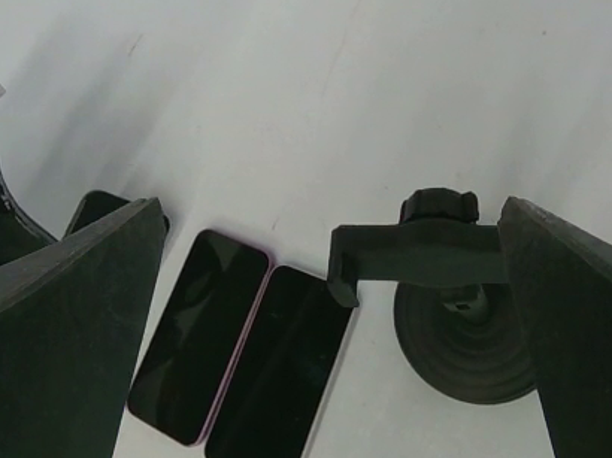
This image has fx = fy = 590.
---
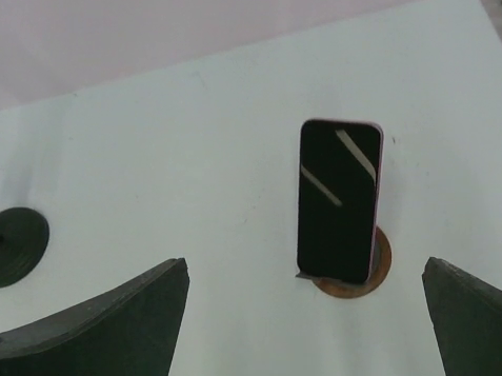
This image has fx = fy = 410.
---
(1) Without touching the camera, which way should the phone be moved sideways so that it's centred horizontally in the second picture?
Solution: left
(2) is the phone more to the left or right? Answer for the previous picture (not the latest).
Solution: left
